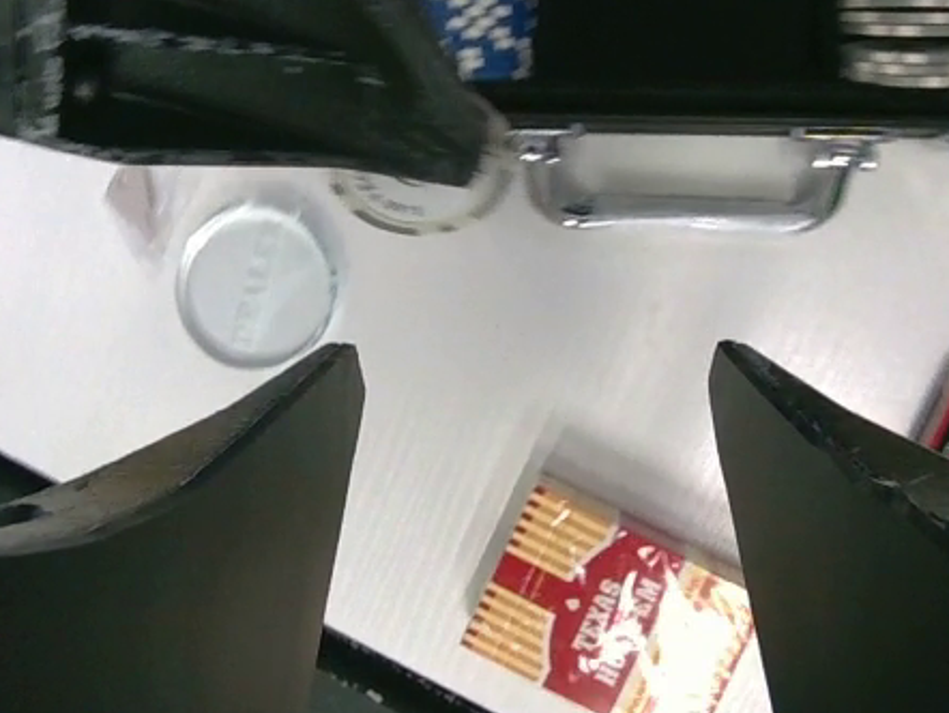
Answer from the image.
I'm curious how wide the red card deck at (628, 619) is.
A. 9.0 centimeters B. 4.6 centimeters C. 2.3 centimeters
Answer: A. 9.0 centimeters
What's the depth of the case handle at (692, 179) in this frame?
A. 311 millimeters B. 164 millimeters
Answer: A. 311 millimeters
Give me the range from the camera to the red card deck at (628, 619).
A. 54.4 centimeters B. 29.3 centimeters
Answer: B. 29.3 centimeters
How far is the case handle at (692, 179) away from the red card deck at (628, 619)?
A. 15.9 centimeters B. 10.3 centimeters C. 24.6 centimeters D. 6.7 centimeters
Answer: A. 15.9 centimeters
